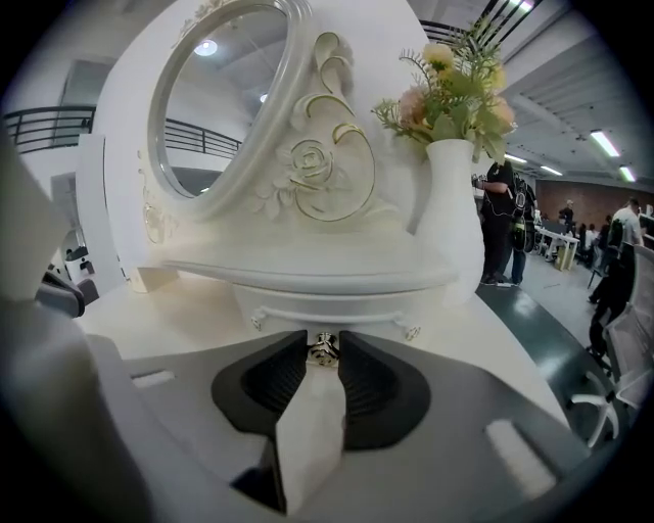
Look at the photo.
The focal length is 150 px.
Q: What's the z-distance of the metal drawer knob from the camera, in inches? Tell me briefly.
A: 4.0 inches, roughly.
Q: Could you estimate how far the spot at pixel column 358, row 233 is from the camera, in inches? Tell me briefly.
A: About 7.8 inches.
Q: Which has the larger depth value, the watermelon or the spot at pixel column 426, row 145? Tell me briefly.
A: I don't see any watermelon in this image.
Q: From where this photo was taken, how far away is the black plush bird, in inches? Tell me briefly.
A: I don't see any black plush bird in this image.
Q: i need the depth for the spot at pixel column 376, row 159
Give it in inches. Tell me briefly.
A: 7.0 inches.
